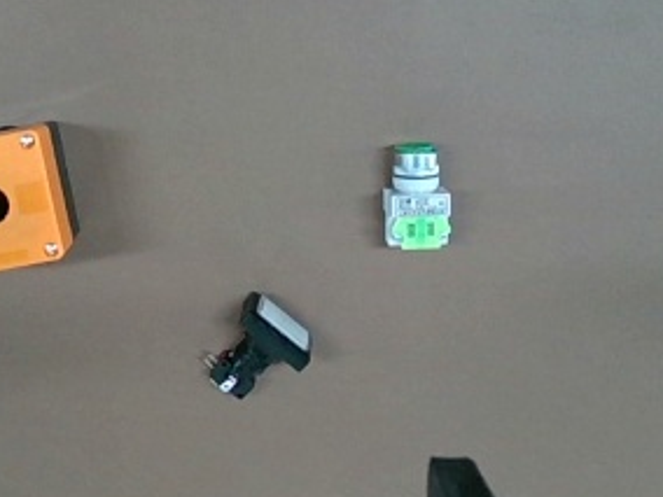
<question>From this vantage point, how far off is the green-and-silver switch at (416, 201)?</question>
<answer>about 56.3 cm</answer>
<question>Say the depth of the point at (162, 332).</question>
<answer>about 59.2 cm</answer>
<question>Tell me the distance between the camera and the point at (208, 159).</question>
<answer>about 56.9 cm</answer>
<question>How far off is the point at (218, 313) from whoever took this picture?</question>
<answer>about 59.4 cm</answer>
